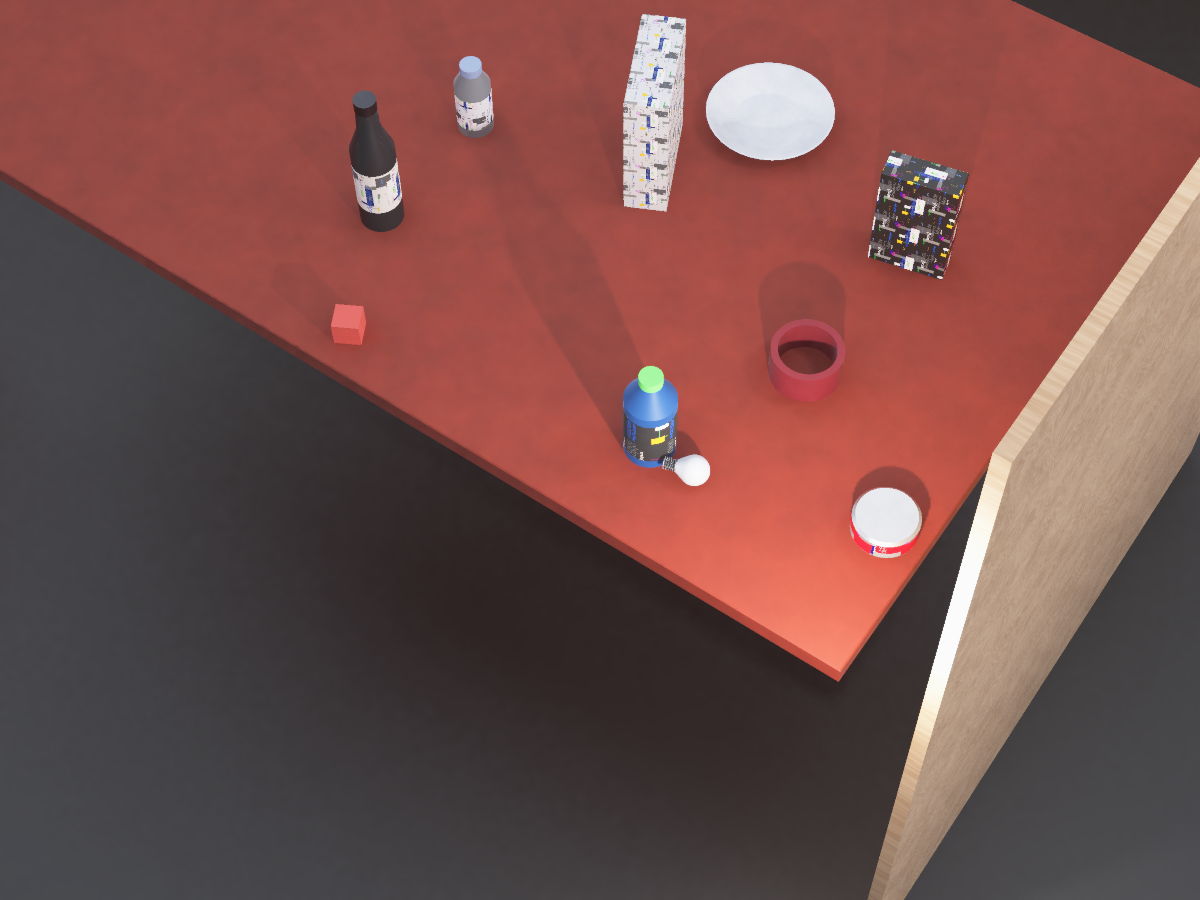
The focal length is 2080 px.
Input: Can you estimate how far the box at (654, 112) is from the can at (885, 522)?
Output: 0.60 m
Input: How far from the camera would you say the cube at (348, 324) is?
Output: 2.67 m
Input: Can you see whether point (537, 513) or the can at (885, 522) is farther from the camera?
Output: point (537, 513)
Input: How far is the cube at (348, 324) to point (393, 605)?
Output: 0.85 m
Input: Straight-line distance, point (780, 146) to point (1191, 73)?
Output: 1.48 m
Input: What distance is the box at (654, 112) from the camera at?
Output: 2.65 m
